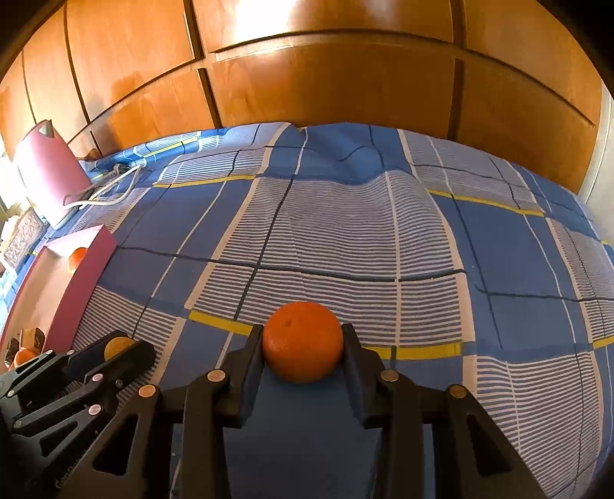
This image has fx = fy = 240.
Q: What's the range from the camera to the tan fruit at (117, 346)? Tell me briefly.
A: Depth: 10.8 centimeters.
Q: Which is farther from the spot the photo was taken from, the spot at (494, 273) or the orange at (303, 347)? Tell me briefly.
A: The farther one is the spot at (494, 273).
Q: Checking: how far is the spot at (350, 156) from my camera right now? Tell me briefly.
A: Its depth is about 23.1 centimeters.
Q: Of the spot at (427, 182) and the spot at (274, 122), which is a longer way from the camera? Tell me briefly.
A: Probably the spot at (274, 122).
Q: Which lies at the greater depth: the spot at (171, 398) or the spot at (259, 132)? Tell me briefly.
A: The spot at (259, 132), I'd say.
Q: What distance separates the spot at (493, 342) from the camera? Tell me briefly.
A: I'd say 10.0 centimeters.
Q: What's the 3D distance the orange at (303, 347) to the spot at (493, 342)? Tell me briefly.
A: The distance is about 11.3 centimeters.
Q: Q: distance between the spot at (171, 398) and the tan fruit at (117, 346)? Tell me briefly.
A: approx 7.9 centimeters
